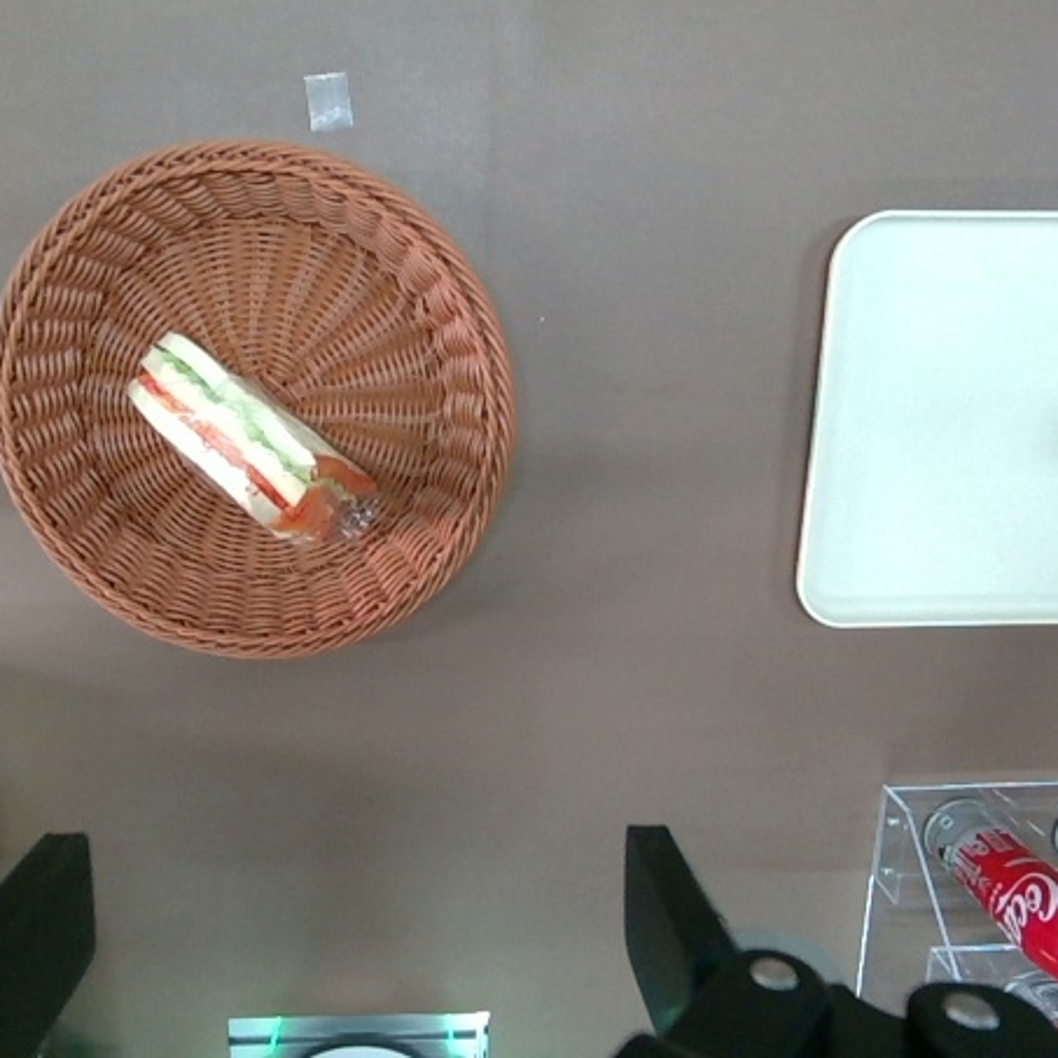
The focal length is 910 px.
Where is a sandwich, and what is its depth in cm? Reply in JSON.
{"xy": [253, 437], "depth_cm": 46.1}
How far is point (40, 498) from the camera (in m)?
0.519
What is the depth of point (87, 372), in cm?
53.5
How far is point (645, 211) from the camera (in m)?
0.536
